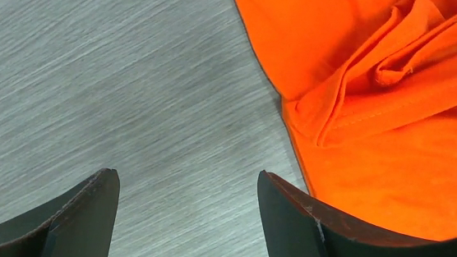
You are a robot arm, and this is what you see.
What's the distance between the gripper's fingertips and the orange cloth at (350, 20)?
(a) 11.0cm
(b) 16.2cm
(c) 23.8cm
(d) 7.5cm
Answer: (b) 16.2cm
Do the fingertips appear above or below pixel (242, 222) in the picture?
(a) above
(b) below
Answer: (a) above
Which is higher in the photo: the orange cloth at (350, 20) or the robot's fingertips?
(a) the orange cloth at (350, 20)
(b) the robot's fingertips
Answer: (a) the orange cloth at (350, 20)
